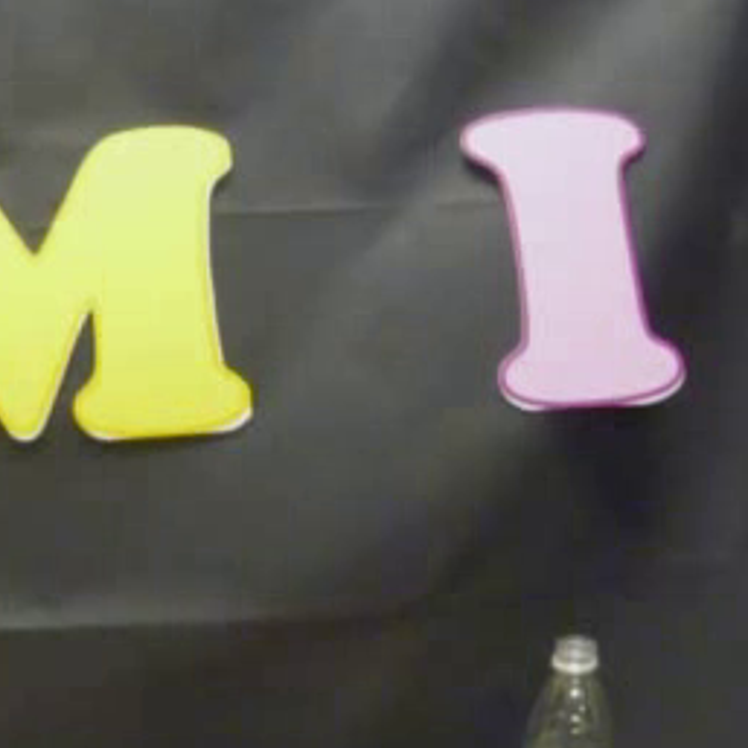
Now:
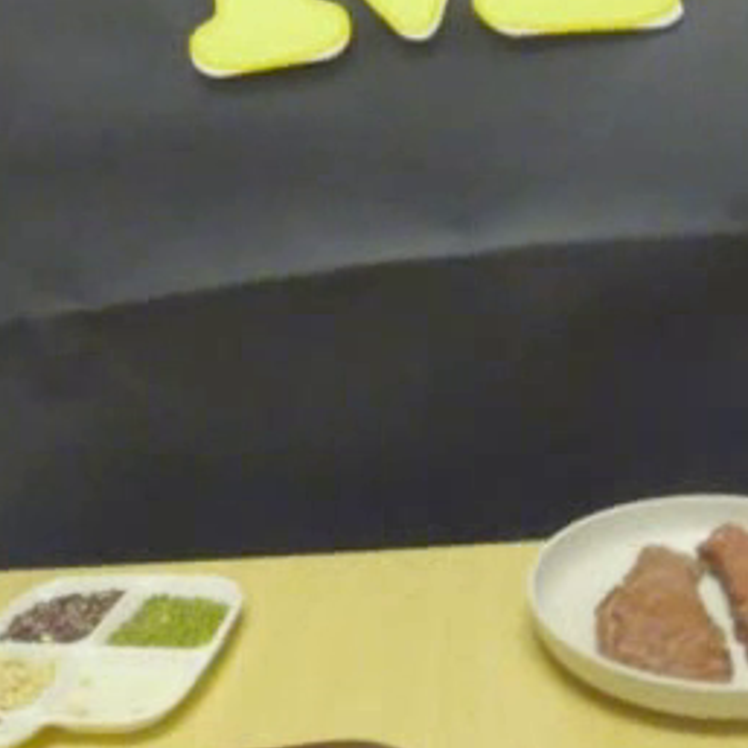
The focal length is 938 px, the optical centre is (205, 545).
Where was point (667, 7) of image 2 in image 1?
[238, 411]
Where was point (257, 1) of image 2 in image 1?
out of view
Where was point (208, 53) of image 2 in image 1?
out of view
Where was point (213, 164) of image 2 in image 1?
out of view
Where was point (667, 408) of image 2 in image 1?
[205, 741]
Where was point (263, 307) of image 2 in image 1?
out of view
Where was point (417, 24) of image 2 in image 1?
[26, 426]
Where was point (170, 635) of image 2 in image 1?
out of view
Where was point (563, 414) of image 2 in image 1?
[118, 744]
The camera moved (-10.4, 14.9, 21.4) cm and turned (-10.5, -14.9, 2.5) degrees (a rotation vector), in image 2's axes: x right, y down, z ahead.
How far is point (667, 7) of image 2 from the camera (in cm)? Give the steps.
In image 1: (238, 411)
Lens distortion: too large to triangulate
Estimated depth ≈ 49.7 cm
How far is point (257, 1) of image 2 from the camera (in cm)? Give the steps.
In image 1: out of view, so can't triangulate
Estimated depth ≈ 56.9 cm
